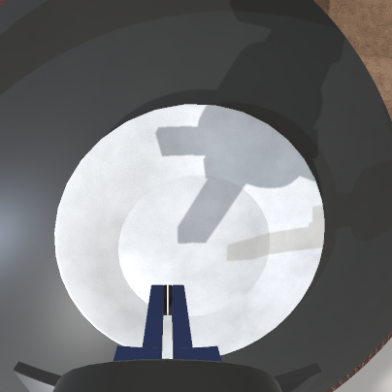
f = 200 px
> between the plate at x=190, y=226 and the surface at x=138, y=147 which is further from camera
plate at x=190, y=226
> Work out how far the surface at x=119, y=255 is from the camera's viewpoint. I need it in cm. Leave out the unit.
15.9
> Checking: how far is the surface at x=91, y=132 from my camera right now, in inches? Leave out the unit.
5.7
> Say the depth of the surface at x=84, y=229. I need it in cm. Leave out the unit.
14.1
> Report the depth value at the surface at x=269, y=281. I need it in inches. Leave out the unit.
7.1
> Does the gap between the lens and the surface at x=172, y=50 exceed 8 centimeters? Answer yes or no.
yes
